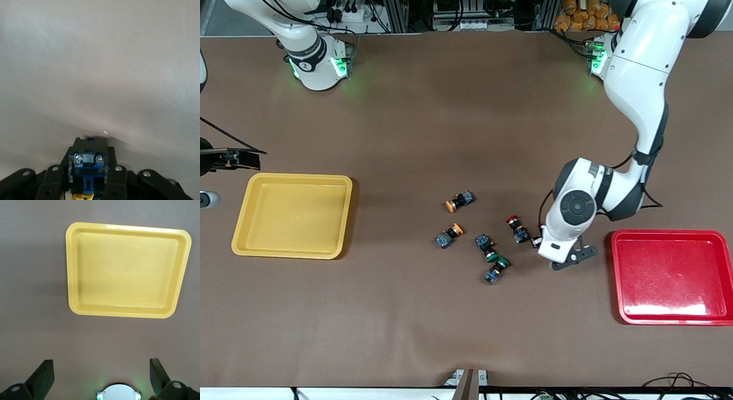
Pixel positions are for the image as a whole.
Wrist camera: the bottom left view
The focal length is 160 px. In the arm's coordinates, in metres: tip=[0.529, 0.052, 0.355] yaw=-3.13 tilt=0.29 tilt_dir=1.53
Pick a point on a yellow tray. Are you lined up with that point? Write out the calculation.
Yellow tray: pixel (74, 268)
Going straight down, the gripper lands at: (109, 274)
Error right in the picture ≈ -0.101 m
Error up in the picture ≈ 0.023 m
Picture right, in the arm's axes = (cos(yaw), sin(yaw)) = (cos(-3.13), sin(-3.13)) = (-1.000, -0.012)
Picture up, in the arm's axes = (-sin(yaw), cos(yaw)) = (0.012, -1.000)
Move = error right * picture right + error up * picture up = -0.101 * (-1.000, -0.012) + 0.023 * (0.012, -1.000) = (0.101, -0.022) m
New position = tip + move = (0.529, 0.052) + (0.101, -0.022) = (0.630, 0.030) m
Length of the move = sqrt(0.101^2 + (-0.022)^2) = 0.103 m
Lined up (within 0.02 m)? 0.103 >= 0.02, so no
